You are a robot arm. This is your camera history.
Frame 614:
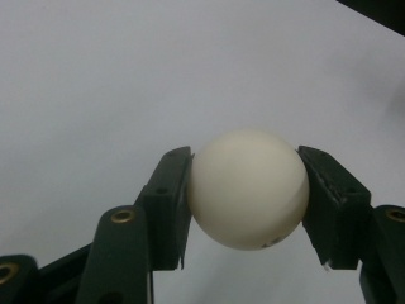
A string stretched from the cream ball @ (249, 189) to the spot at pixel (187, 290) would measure one hundred twenty millimetres.
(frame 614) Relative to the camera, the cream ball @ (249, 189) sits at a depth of sixty-nine millimetres.
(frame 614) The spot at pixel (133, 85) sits two hundred fifty-three millimetres from the camera.
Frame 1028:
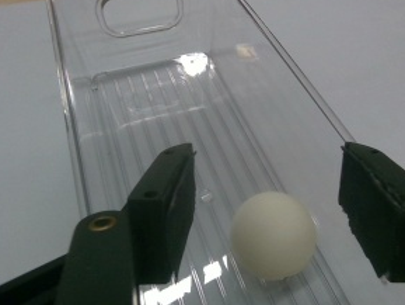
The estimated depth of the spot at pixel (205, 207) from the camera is one hundred seventy-nine millimetres.
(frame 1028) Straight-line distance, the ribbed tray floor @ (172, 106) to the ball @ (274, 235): one hundred twenty-five millimetres.
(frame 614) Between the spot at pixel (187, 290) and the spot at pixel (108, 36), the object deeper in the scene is the spot at pixel (108, 36).
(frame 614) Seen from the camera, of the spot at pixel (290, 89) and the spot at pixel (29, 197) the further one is the spot at pixel (290, 89).
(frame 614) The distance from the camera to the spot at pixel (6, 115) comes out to two hundred twelve millimetres.
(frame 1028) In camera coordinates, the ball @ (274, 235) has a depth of one hundred thirty-three millimetres.
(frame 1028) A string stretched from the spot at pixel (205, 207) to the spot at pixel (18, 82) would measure one hundred sixty-nine millimetres.
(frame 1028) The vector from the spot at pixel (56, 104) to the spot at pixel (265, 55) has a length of one hundred sixty-five millimetres.
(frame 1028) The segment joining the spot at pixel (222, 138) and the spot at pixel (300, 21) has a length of one hundred fifty-nine millimetres.
